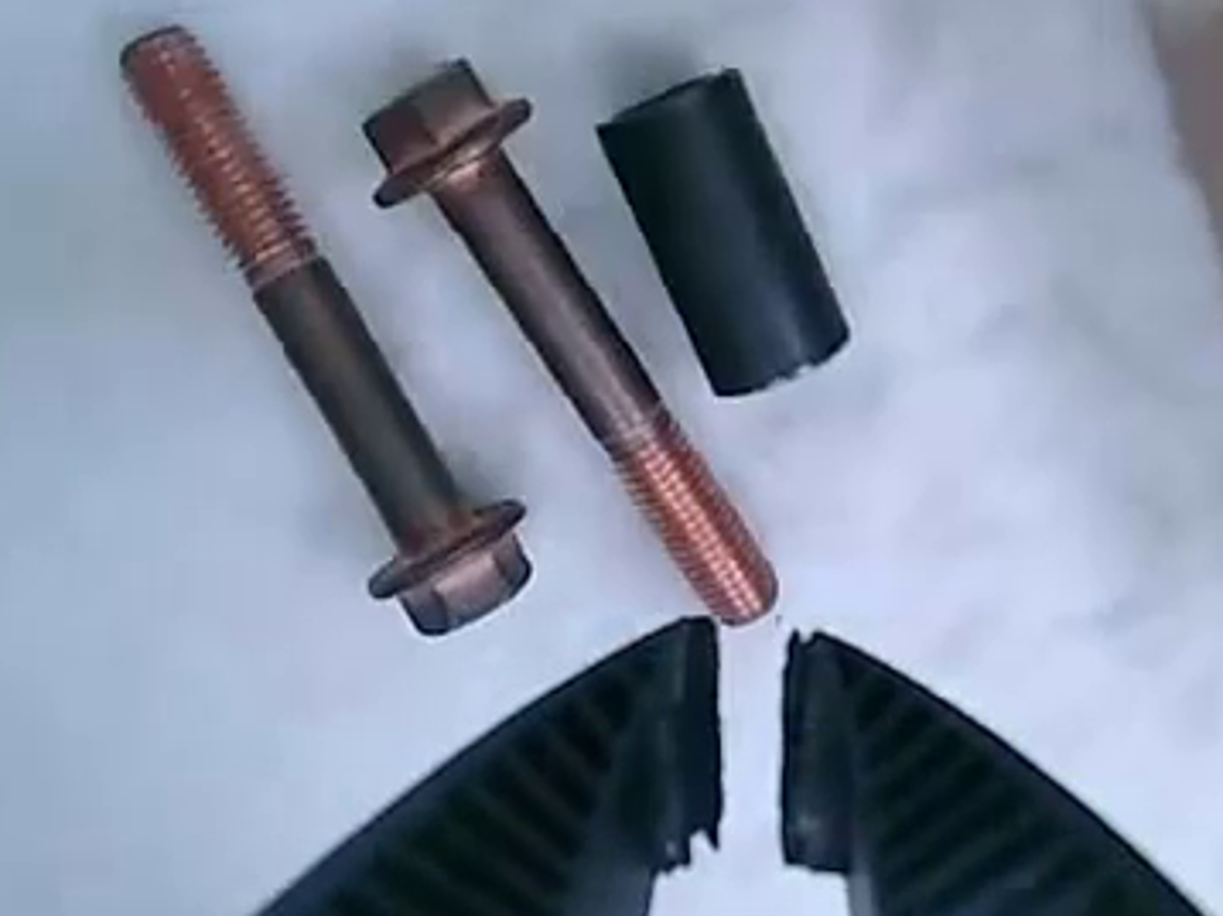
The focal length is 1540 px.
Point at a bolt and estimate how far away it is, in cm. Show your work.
Location: (459, 569)
Edge pixels: (214, 66), (479, 618)
Size in the image = √((479 − 214)² + (618 − 66)²) = 612 px
Actual size ≈ 6.9 cm
Distance = focal length × actual size ÷ size in the image = 1540 × 6.9 ÷ 612 = 17.4 cm
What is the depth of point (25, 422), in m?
0.184
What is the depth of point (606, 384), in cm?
17.8
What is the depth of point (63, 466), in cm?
18.5
